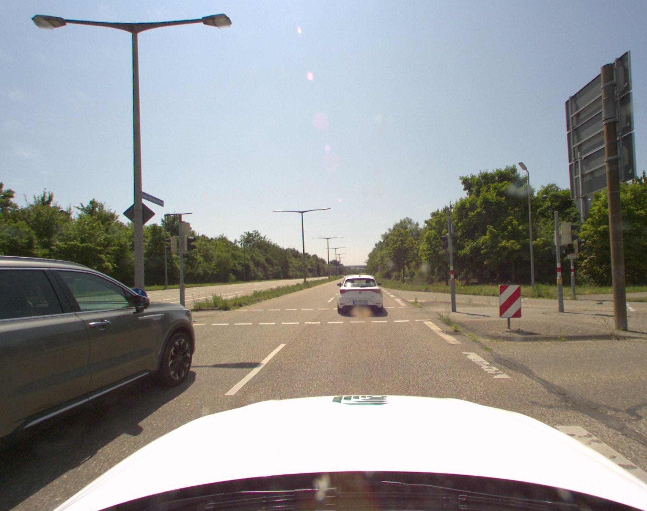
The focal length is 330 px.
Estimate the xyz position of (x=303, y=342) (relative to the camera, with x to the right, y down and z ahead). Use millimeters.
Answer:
(-401, 1895, 7321)

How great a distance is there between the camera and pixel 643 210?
71.8 ft

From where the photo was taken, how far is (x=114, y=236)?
130ft

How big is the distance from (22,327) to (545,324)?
374 inches

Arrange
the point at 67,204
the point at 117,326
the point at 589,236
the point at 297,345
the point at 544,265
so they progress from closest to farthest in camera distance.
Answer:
the point at 117,326
the point at 297,345
the point at 589,236
the point at 544,265
the point at 67,204

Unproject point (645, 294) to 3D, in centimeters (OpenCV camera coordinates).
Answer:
(1717, 205, 1605)

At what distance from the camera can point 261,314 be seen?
1295 centimetres

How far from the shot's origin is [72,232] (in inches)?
1378

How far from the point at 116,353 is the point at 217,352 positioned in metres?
3.03

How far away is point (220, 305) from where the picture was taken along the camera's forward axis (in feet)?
48.9

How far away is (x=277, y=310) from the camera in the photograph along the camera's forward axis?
13899mm

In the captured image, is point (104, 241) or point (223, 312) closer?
point (223, 312)

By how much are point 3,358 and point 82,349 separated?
0.67 metres

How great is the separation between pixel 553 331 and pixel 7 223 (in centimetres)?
4595

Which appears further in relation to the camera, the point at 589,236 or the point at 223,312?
the point at 589,236

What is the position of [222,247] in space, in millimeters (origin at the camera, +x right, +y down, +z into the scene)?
(-20359, -1416, 71425)

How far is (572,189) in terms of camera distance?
9.49m

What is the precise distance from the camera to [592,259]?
24.3 metres

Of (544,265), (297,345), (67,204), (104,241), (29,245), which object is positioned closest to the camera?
(297,345)

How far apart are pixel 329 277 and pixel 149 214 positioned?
60019 millimetres

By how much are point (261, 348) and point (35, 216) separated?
127ft

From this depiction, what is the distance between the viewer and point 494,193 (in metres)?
28.6

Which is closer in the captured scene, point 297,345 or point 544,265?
point 297,345
